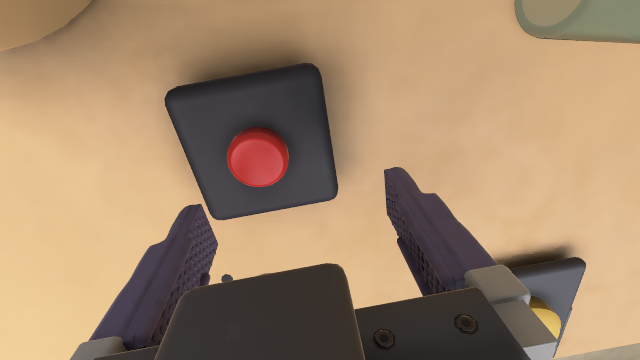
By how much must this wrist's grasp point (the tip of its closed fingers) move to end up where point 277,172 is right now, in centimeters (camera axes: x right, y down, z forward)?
(-1.3, -2.0, 1.6)

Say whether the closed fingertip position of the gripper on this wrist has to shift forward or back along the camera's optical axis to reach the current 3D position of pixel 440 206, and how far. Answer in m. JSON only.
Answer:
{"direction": "back", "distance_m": 0.042}

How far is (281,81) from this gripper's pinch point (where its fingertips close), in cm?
7.1

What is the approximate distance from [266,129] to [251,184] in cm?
3.4

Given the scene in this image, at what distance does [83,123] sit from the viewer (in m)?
0.195

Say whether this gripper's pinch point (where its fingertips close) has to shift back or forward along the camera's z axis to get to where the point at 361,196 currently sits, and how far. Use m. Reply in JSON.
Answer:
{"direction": "forward", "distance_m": 0.084}

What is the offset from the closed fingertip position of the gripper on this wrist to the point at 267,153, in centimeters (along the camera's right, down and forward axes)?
(-1.8, -3.0, 1.0)

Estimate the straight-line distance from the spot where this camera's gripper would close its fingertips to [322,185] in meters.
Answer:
0.042

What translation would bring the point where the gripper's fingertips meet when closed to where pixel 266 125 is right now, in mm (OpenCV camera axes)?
(-20, -47, 16)

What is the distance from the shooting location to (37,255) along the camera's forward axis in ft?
0.787

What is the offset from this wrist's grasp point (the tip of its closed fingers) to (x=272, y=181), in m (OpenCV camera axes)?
(-0.017, -0.014, 0.019)

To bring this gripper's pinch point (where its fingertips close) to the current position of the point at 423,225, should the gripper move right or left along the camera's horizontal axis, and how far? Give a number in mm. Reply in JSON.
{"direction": "right", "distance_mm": 50}

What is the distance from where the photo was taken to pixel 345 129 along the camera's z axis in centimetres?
21.3

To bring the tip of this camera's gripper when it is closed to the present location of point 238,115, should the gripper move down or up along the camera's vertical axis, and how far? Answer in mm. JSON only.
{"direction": "up", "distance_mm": 52}

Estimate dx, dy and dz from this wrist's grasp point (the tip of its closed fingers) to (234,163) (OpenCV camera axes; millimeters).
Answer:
(-37, -25, 11)

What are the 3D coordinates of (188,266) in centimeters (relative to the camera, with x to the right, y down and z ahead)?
(-5.6, 3.7, 12.5)

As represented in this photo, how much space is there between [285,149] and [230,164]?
3.3 centimetres

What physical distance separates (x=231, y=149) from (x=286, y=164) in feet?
0.106

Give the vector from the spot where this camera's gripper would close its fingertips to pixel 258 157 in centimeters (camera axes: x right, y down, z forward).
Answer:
(-2.3, -2.8, 1.1)

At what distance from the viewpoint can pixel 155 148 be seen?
207 millimetres
